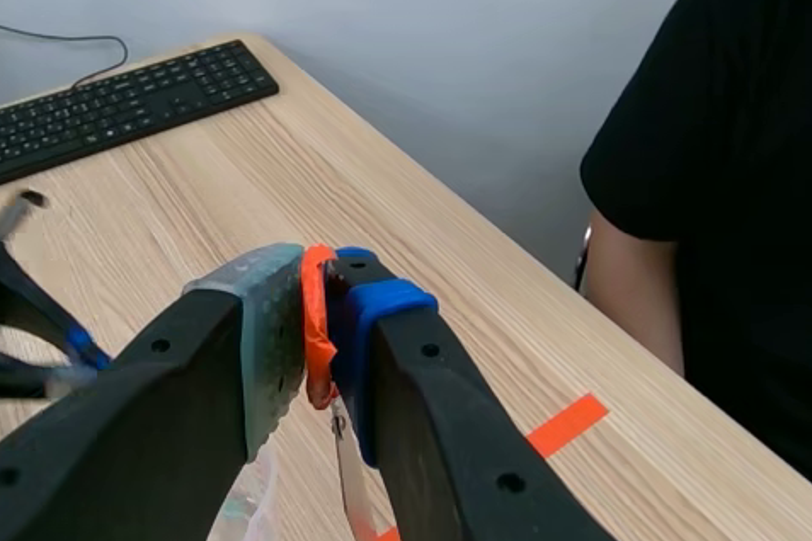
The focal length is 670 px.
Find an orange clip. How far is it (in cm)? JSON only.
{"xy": [322, 388], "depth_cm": 11.8}
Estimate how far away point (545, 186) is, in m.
1.00
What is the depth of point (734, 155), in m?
0.52
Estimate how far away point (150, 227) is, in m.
0.61
